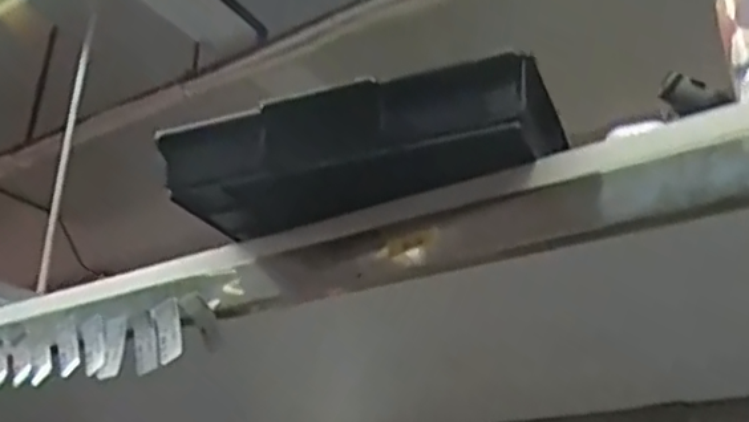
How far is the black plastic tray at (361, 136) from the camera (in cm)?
54.6
